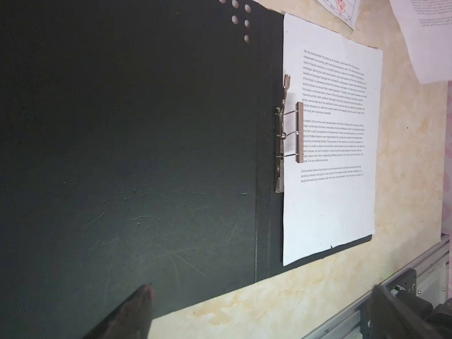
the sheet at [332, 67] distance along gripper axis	29.4 centimeters
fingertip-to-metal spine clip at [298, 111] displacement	4.9 centimeters to the right; 2.2 centimeters up; 21.2 centimeters forward
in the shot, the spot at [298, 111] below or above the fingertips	above
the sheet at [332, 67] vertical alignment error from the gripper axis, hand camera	6.2 centimeters up
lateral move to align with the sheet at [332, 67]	10.8 centimeters to the right
